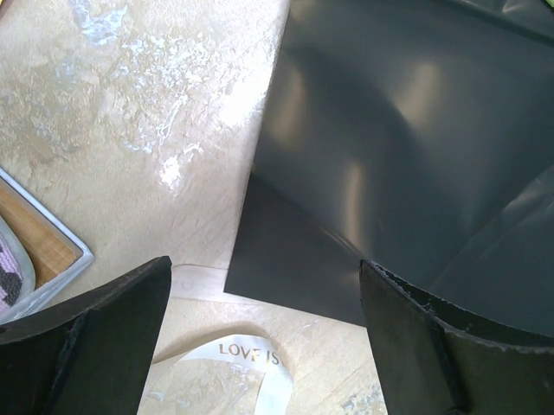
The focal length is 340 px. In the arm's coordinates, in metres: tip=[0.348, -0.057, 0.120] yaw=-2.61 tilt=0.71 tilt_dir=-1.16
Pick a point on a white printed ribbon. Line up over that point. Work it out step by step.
White printed ribbon: pixel (253, 352)
Spot straight below the gripper: (255, 223)
Offset right in the picture: about -0.003 m
Offset up in the picture: about -0.097 m
Picture right, in the arm's axes = (cos(yaw), sin(yaw)) = (cos(-2.61), sin(-2.61)) = (-0.862, -0.507)
Picture up, in the arm's axes = (-sin(yaw), cos(yaw)) = (0.507, -0.862)
Move = offset right * picture right + offset up * picture up = -0.003 * (-0.862, -0.507) + (-0.097) * (0.507, -0.862) = (-0.047, 0.085) m
New position = tip + move = (0.348, -0.057) + (-0.047, 0.085) = (0.301, 0.028) m
Length of the move = sqrt((-0.047)^2 + 0.085^2) = 0.097 m
Lined up before the move (within 0.02 m)? 0.097 >= 0.02, so no
